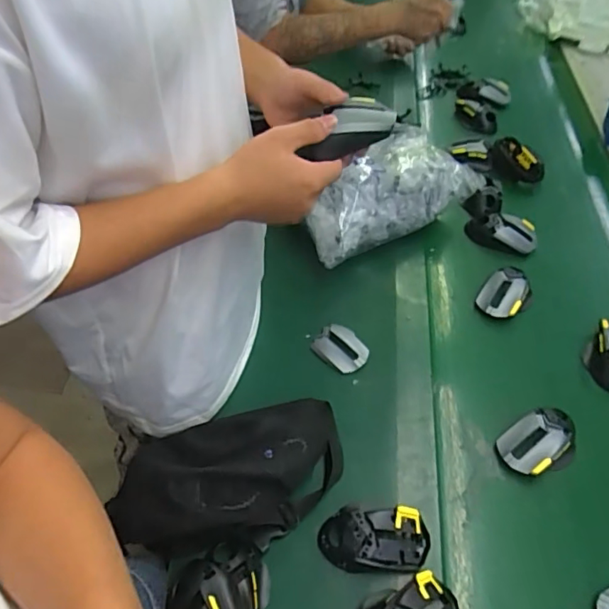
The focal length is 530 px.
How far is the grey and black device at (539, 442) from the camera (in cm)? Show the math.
Opposite edges: (506, 465), (568, 415)
Actual span ≈ 10.1 cm
Span in pixels = √((568 − 506)² + (465 − 415)²) = 80 px
Depth = focal length × actual span / span in pixels = 530 × 10.1 / 80 = 66.9 cm
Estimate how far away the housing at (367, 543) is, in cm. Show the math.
Opposite edges: (317, 541), (430, 540)
Actual span ≈ 12.7 cm
Span in pixels = √((430 − 317)² + (541 − 540)²) = 113 px
Depth = focal length × actual span / span in pixels = 530 × 12.7 / 113 = 59.6 cm
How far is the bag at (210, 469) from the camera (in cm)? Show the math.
Opposite edges: (108, 517), (342, 457)
Actual span ≈ 28.3 cm
Span in pixels = √((342 − 108)² + (517 − 457)²) = 242 px
Depth = focal length × actual span / span in pixels = 530 × 28.3 / 242 = 62.0 cm
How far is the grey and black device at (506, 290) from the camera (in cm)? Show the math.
Opposite edges: (521, 270), (489, 317)
Actual span ≈ 8.8 cm
Span in pixels = √((521 − 489)² + (317 − 270)²) = 57 px
Depth = focal length × actual span / span in pixels = 530 × 8.8 / 57 = 81.8 cm
